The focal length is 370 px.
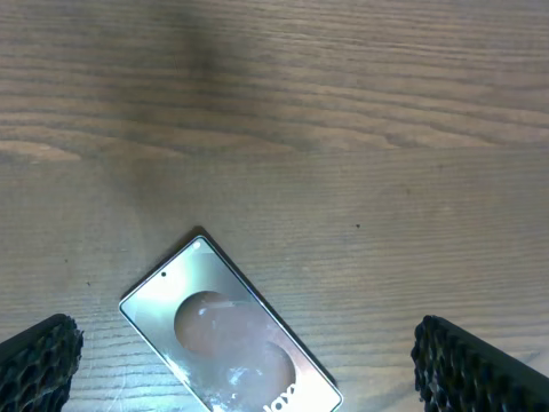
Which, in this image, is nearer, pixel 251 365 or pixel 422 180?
pixel 251 365

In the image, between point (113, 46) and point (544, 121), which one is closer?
point (113, 46)

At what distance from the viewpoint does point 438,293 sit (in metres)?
0.31

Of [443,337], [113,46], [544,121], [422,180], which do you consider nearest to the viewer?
[443,337]

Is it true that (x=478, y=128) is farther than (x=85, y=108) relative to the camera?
Yes

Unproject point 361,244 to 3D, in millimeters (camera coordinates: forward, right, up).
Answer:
(299, 69, -30)

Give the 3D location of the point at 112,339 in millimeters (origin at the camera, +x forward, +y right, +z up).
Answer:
(249, -112, -92)

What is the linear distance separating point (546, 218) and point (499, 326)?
107mm

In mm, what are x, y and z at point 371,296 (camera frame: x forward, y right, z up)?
(296, 75, -71)

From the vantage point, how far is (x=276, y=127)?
0.29 m

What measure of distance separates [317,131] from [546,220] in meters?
0.22

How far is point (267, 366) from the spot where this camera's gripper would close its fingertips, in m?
0.19

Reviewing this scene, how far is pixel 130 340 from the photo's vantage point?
252 mm

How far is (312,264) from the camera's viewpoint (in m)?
0.29

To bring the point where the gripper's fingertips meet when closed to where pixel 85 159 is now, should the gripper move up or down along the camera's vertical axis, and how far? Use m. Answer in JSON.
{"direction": "up", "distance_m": 0.067}

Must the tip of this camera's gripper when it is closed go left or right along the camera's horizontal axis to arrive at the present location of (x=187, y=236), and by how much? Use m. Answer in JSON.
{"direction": "left", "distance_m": 0.057}

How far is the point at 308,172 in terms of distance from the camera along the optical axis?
0.29 m

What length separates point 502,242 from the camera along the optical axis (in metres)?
0.33

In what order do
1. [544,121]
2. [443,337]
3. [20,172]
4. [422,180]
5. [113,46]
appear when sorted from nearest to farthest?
[443,337], [20,172], [113,46], [422,180], [544,121]

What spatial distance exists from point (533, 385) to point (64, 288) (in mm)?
261

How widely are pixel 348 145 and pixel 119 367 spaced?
23.7 centimetres

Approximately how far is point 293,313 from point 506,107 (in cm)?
26.5

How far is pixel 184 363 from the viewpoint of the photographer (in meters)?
0.25

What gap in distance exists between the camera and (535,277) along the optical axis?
0.33m

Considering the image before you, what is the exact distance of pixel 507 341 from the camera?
320 mm

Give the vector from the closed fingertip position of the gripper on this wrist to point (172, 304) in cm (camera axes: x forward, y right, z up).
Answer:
(15.8, -6.4, -3.5)

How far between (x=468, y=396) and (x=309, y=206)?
0.697ft
